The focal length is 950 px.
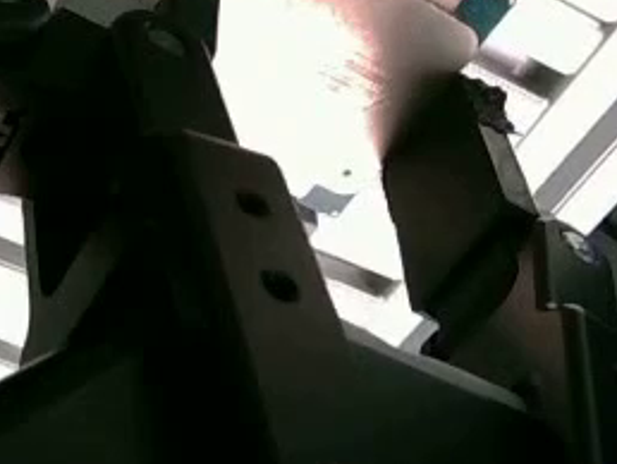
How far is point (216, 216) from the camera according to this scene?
3.25 inches

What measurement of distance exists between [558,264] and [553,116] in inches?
5.58

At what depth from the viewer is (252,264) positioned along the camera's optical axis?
80mm

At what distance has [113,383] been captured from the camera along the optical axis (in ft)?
0.24

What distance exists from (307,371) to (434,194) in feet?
0.24

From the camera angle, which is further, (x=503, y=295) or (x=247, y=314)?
(x=503, y=295)

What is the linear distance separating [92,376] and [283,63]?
0.08 meters

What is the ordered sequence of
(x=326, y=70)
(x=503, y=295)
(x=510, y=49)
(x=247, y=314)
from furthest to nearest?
(x=510, y=49) → (x=326, y=70) → (x=503, y=295) → (x=247, y=314)

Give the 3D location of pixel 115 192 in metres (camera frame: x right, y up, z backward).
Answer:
(-0.019, 0.004, -0.092)

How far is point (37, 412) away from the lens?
0.07 metres

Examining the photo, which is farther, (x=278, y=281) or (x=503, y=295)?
(x=503, y=295)

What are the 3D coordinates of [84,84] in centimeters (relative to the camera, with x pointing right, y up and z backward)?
(-2.5, 1.6, -10.4)

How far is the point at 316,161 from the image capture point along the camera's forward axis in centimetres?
15.8

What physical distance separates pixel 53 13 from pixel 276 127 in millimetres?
50

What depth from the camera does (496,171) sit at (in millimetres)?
134

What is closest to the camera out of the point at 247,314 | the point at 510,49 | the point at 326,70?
the point at 247,314

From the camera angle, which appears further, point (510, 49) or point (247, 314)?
point (510, 49)

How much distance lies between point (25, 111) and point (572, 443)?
6.4 centimetres

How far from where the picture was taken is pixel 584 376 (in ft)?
0.31

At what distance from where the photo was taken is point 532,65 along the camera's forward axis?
0.24 meters

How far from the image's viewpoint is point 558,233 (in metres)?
0.12

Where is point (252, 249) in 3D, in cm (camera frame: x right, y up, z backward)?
(-0.5, -0.1, -8.2)
